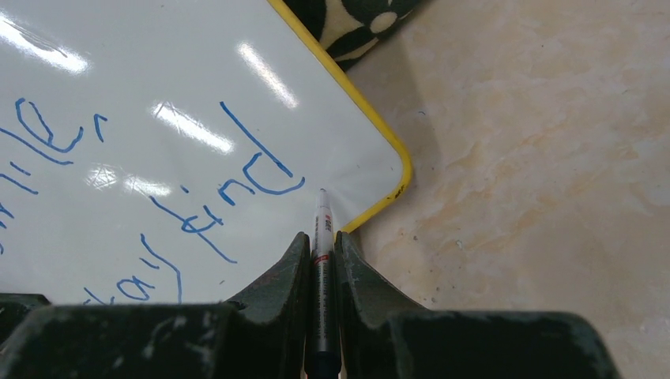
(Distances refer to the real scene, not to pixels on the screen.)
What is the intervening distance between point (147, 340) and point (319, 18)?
0.276 metres

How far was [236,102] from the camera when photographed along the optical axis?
0.674ft

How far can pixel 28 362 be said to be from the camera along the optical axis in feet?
0.101

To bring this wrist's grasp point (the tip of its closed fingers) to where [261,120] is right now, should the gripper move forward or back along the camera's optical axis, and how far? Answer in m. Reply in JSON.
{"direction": "forward", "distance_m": 0.060}

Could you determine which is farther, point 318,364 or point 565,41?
point 565,41

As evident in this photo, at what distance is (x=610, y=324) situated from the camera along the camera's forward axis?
0.174m

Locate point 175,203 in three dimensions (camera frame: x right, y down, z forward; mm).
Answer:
(-113, 8, 241)

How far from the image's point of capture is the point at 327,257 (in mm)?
123

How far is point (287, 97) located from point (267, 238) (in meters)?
0.102

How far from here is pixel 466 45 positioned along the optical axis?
26.9cm

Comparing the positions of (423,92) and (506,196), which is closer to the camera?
(506,196)

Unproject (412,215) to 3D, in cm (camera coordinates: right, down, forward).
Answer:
(5.6, 1.8, 24.8)

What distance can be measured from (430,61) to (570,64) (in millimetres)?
102

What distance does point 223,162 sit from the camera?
22.3 cm

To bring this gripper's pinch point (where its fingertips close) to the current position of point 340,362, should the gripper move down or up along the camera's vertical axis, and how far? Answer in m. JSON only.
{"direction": "down", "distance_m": 0.024}

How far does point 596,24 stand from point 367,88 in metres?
0.171

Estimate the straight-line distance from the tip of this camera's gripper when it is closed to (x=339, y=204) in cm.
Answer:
8.1

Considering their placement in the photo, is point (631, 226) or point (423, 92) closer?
point (631, 226)

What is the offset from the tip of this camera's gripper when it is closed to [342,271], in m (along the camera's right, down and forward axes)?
(0.006, 0.003, -0.047)

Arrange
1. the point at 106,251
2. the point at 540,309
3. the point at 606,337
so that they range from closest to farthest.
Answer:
the point at 606,337 → the point at 540,309 → the point at 106,251

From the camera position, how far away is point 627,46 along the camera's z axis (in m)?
0.206

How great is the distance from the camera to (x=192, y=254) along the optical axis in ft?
0.852

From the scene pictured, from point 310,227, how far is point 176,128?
0.108 metres

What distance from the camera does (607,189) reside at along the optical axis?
19.2 centimetres

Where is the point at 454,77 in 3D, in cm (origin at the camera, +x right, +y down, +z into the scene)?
(9.3, -8.9, 26.6)

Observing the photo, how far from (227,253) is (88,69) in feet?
0.487

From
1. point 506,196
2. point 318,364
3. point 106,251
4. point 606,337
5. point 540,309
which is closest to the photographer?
point 318,364
